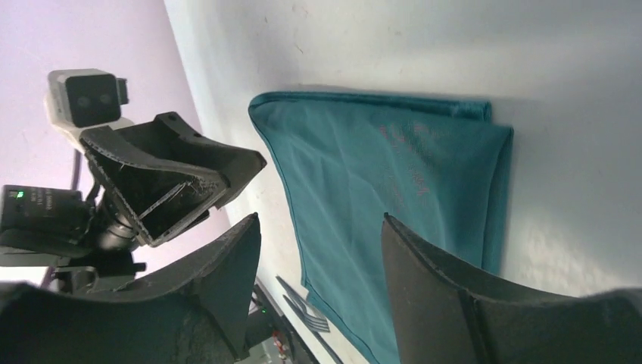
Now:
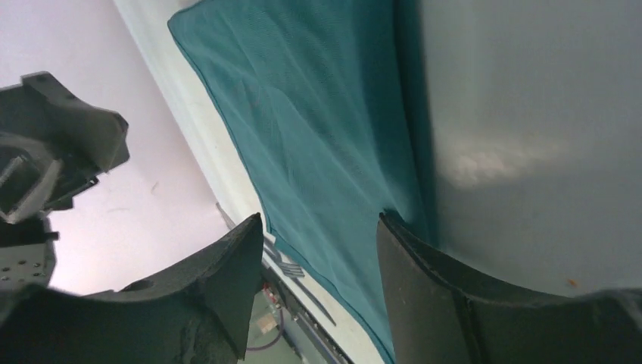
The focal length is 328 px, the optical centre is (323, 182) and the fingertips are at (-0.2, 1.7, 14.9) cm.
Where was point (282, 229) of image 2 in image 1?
[319, 285]
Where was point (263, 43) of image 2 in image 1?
[364, 145]
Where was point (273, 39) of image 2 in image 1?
[376, 146]
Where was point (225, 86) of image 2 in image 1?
[300, 161]
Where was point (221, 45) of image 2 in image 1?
[313, 136]
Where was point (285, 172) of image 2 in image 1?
[348, 240]
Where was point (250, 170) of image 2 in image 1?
[299, 227]
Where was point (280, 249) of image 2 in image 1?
[310, 302]
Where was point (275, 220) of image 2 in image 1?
[313, 275]
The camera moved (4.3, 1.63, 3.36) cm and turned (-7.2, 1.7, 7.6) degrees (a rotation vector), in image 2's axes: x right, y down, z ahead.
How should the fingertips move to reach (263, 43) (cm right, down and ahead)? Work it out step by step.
Match in image 1: (364, 145)
Lens distortion: small
With the camera's turn undone = (364, 145) rotated by (7.2, -1.7, -7.6) degrees = (347, 98)
Shift in x = 347 − 263 = 84 px
Pixels from centre = 347 − 323 = 24 px
Depth = (focal length × move right − pixels from centre × move ahead) ÷ shift = (328 × 4.3 − 24 × 3.36) ÷ 84 = (1410.4 − 80.64) ÷ 84 = 1329.76 ÷ 84 = 15.8 cm
Right of the camera = (x − centre x) × depth ÷ focal length = (263 − 323) × 15.8 ÷ 328 = -2.9 cm
Down from the camera = (y − centre y) × depth ÷ focal length = (43 − 182) × 15.8 ÷ 328 = -6.7 cm
From the fingertips = (right, down, depth) − fingertips = (-2.9, -6.7, 15.8) − (-0.2, 1.7, 14.9) = (-2.7, -8.4, 0.9) cm
Would closing now pinch that exact spot? no
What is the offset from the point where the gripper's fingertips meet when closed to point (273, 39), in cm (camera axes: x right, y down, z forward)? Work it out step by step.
Match in image 1: (376, 146)
Lens distortion: small
With the camera's turn undone = (376, 146) rotated by (7.2, -1.7, -7.6) degrees = (359, 98)
Shift in x = 359 − 273 = 86 px
Pixels from centre = 359 − 323 = 36 px
Depth = (focal length × move right − pixels from centre × move ahead) ÷ shift = (328 × 4.3 − 36 × 3.36) ÷ 86 = (1410.4 − 120.96) ÷ 86 = 1289.44 ÷ 86 = 15.0 cm
Right of the camera = (x − centre x) × depth ÷ focal length = (273 − 323) × 15.0 ÷ 328 = -2.3 cm
Down from the camera = (y − centre y) × depth ÷ focal length = (39 − 182) × 15.0 ÷ 328 = -6.5 cm
From the fingertips = (right, down, depth) − fingertips = (-2.3, -6.5, 15.0) − (-0.2, 1.7, 14.9) = (-2.1, -8.2, 0.1) cm
Would closing now pinch that exact spot? no
